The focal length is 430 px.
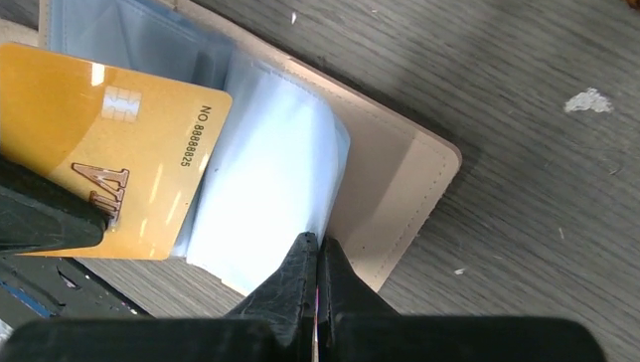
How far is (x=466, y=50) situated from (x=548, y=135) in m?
0.031

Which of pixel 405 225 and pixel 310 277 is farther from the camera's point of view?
pixel 405 225

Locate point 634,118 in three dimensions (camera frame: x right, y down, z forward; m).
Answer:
(0.077, -0.015, 0.103)

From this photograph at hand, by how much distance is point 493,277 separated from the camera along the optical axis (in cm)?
13.6

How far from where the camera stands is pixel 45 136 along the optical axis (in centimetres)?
11.4

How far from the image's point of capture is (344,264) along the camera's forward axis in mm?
112

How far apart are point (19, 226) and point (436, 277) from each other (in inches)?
5.14

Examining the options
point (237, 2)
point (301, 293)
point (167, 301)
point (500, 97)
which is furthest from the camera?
point (167, 301)

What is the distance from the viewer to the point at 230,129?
0.146 m

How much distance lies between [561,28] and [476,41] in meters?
0.020

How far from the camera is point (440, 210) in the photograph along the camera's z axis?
0.134m

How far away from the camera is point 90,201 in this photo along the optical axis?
135mm

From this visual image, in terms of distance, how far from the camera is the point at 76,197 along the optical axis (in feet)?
0.432

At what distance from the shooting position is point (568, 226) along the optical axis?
12.0cm

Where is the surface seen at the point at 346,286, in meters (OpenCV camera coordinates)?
(0.006, 0.024, 0.095)

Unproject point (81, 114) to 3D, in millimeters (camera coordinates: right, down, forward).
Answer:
(-62, -17, 113)

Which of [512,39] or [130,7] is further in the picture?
[130,7]

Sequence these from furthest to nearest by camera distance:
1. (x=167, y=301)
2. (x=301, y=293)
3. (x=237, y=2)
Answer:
1. (x=167, y=301)
2. (x=237, y=2)
3. (x=301, y=293)

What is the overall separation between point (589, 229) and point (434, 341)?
0.107 m

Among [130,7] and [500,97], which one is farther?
[130,7]

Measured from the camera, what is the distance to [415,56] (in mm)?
119

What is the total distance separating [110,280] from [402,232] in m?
0.169

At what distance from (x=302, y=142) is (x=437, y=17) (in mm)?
54
